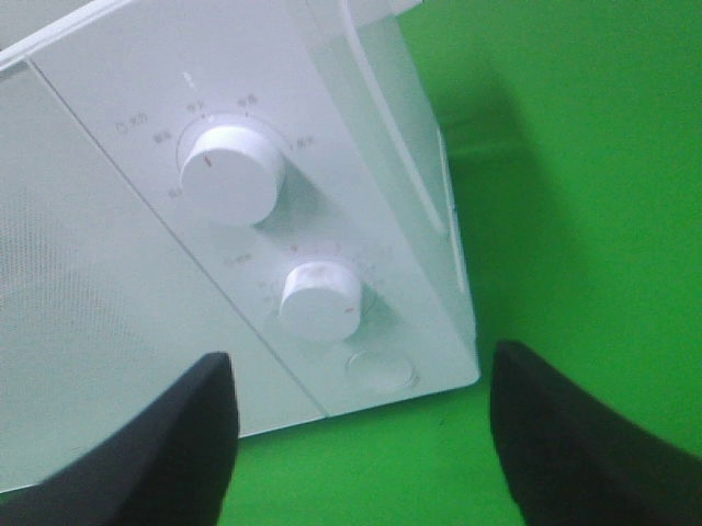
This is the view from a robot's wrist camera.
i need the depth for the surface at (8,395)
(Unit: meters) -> around 0.301 meters
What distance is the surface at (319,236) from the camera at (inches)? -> around 9.0 inches
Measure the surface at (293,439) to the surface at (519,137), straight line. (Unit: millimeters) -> around 301 millimeters
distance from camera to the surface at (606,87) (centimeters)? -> around 46.5 centimeters
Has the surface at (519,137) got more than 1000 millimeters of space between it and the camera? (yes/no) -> no
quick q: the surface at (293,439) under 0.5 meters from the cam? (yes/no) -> yes
